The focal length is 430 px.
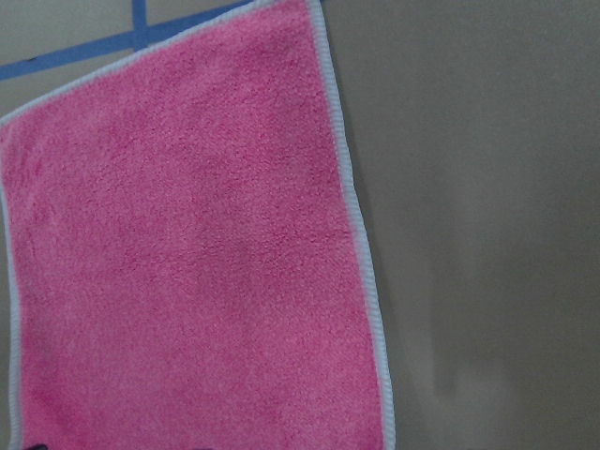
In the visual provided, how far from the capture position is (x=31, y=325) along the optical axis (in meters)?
0.29

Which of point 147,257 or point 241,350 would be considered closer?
point 241,350

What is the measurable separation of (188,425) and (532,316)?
184 millimetres

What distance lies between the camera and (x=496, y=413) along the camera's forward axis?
180 millimetres

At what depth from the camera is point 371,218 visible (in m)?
0.20

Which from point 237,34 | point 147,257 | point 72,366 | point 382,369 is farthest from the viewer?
point 72,366

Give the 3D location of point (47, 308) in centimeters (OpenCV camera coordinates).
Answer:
(-16.5, 5.6, 28.2)

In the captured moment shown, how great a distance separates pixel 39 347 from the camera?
28.7 centimetres

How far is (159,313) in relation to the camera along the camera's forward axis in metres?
0.24

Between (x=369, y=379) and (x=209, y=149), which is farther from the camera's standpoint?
(x=209, y=149)

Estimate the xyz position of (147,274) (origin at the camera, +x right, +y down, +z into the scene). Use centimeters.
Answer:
(-8.7, 2.9, 24.6)

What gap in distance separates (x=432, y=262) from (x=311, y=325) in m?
0.06

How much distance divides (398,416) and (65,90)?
0.27 m

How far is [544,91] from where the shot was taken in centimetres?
17.0

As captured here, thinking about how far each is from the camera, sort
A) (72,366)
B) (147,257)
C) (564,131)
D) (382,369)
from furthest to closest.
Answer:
1. (72,366)
2. (147,257)
3. (382,369)
4. (564,131)

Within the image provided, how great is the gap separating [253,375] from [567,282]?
0.15m

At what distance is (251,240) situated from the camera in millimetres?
219

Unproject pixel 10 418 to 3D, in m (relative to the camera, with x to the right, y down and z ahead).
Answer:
(-0.207, 0.140, 0.308)

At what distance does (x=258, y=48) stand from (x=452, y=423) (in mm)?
195

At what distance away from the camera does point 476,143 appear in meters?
0.18

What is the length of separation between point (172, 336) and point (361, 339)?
0.354ft

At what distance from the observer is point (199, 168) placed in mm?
231

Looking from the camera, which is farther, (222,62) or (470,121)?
(222,62)
